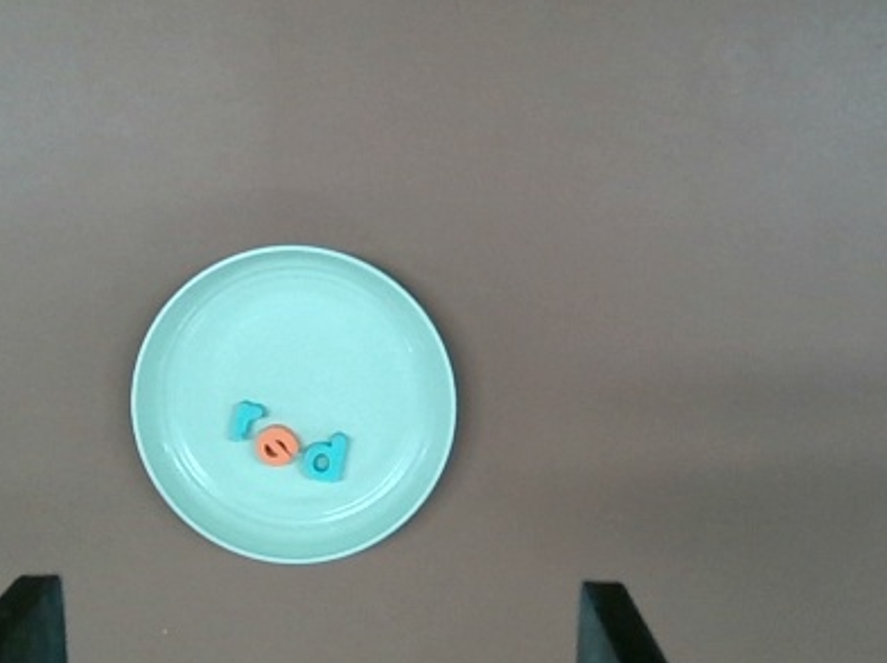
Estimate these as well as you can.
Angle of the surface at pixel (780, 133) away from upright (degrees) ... 90 deg
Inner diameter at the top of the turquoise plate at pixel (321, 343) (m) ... 0.19 m
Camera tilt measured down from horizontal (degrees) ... 81 deg
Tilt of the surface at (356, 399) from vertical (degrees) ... 90 deg
